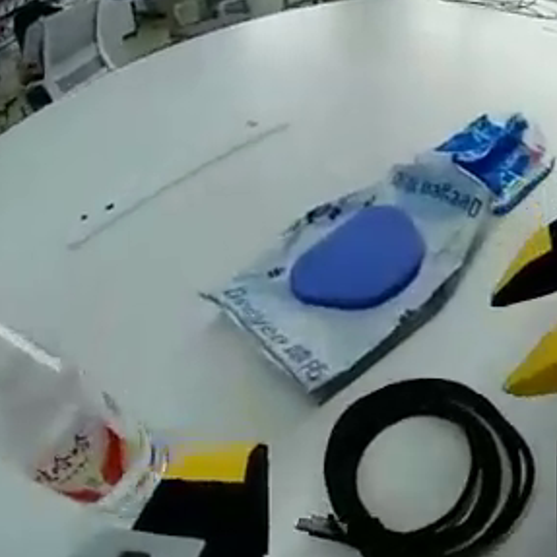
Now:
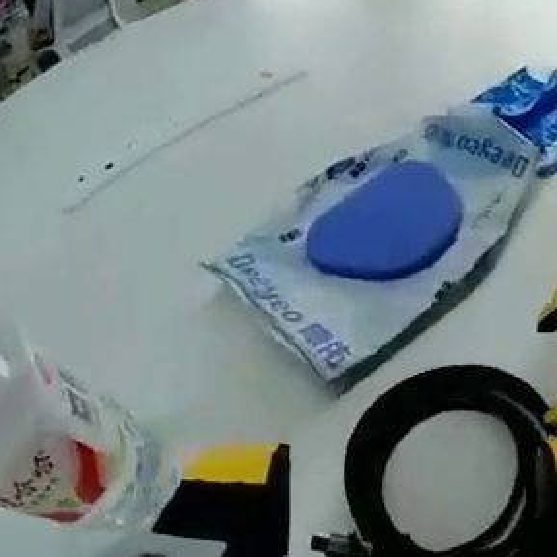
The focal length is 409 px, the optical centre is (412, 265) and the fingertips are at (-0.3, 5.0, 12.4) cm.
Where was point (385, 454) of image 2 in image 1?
[358, 452]
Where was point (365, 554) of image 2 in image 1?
[342, 533]
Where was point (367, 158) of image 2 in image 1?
[343, 203]
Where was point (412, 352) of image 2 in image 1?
[380, 368]
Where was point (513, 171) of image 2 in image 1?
[468, 212]
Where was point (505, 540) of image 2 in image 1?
[464, 521]
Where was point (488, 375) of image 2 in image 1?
[445, 387]
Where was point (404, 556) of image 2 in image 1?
[376, 537]
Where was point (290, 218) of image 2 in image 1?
[276, 257]
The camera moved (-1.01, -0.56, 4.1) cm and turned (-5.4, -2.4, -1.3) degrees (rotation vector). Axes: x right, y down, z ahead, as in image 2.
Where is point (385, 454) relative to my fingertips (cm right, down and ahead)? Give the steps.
Match in image 1: (358, 452)
Lens distortion: significant, but it mostly cancels in the depth
Without the rotation = (358, 452) rotated by (5.4, 2.4, 1.3) degrees = (373, 405)
Shift in y = 405 - 454 = -49 px
Pixels from centre = 405 - 265 = 140 px
Depth = (focal length * move down - pixels from centre * move ahead) / shift = (409 * (-0.56) - 140 * 4.1) / (-49) = (-229.04 - 574) / (-49) = -803.04 / (-49) = 16.4 cm
Right of the camera: about -1.2 cm
Down from the camera: about 8.2 cm
Offset = (right, down, depth) - fingertips = (-1.2, 8.2, 16.4) - (-0.3, 5.0, 12.4) = (-0.9, 3.2, 4.0) cm
Between the fingers? no
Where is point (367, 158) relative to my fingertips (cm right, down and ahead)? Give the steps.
Match in image 1: (343, 203)
Lens distortion: small
Without the rotation = (343, 203) rotated by (5.4, 2.4, 1.3) degrees = (361, 162)
Shift in x = 361 - 367 = -6 px, too small to triangulate
Depth: about 29.5 cm
Right of the camera: about -3.3 cm
Down from the camera: about -7.9 cm
Offset = (right, down, depth) - fingertips = (-3.3, -7.9, 29.5) - (-0.3, 5.0, 12.4) = (-3.0, -12.9, 17.1) cm
Between the fingers? no
